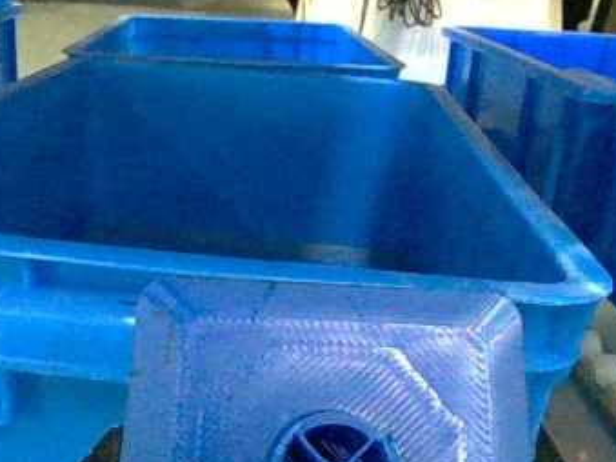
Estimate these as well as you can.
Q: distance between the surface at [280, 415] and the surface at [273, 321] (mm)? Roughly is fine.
9 mm
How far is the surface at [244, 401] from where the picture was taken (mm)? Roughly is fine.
69 mm
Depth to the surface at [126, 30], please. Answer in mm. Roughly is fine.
953 mm
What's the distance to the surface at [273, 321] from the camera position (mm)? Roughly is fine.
72 mm
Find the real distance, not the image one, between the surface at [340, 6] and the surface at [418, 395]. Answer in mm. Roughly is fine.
1461 mm
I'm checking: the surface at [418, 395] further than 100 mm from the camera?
Nope
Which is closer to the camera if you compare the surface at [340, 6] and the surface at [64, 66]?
The surface at [64, 66]
